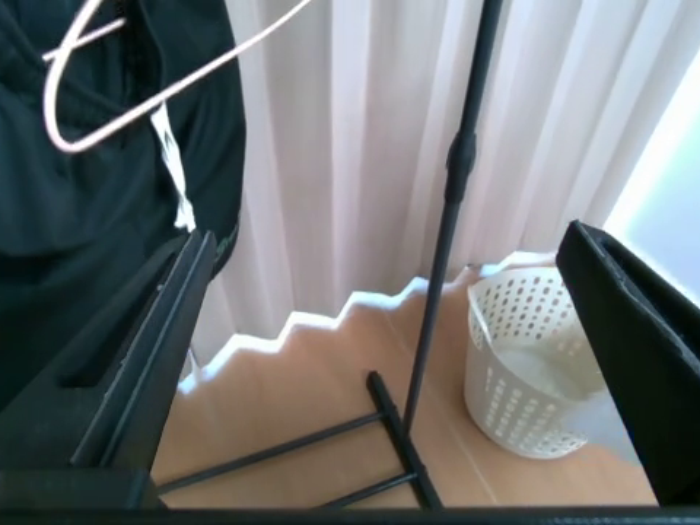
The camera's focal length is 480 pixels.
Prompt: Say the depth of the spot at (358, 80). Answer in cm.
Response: Roughly 92.9 cm

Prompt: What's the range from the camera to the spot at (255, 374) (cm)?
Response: Roughly 125.5 cm

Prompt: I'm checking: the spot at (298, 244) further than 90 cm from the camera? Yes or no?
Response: Yes

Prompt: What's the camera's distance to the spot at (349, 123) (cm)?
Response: Roughly 97.8 cm

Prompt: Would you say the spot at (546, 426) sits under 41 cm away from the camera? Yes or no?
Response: No

